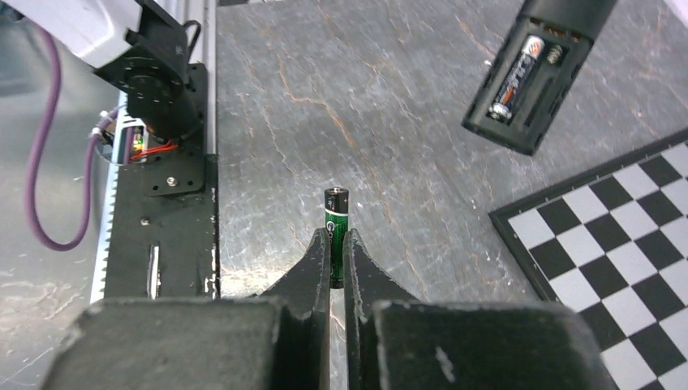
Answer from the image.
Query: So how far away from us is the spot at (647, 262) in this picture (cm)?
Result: 35.3cm.
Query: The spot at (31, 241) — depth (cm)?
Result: 38.1cm.
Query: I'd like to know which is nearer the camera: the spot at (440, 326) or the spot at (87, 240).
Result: The spot at (440, 326).
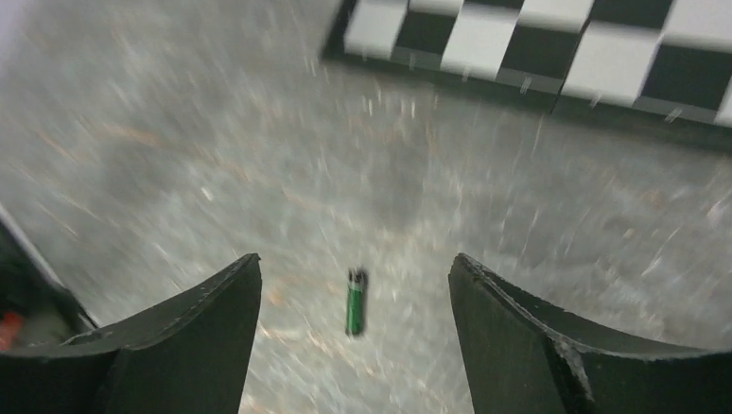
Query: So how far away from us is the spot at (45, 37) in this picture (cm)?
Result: 45.3cm.
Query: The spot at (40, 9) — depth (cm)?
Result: 46.5cm.
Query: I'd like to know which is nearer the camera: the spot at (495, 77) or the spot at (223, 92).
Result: The spot at (495, 77).
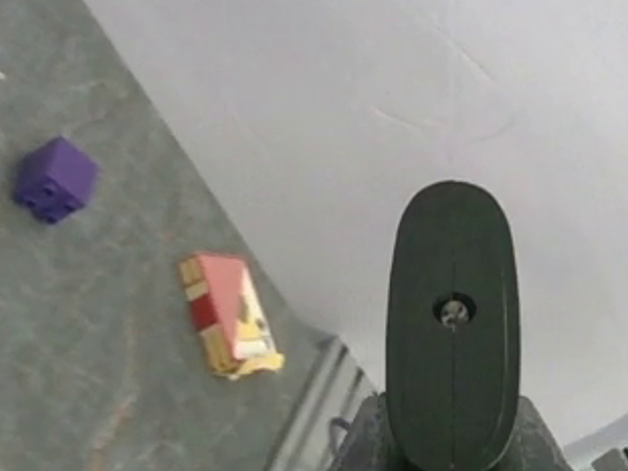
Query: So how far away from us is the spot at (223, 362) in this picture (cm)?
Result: 66.4cm.
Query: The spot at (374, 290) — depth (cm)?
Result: 82.2cm.
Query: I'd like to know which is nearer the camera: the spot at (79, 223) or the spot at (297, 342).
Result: The spot at (79, 223).
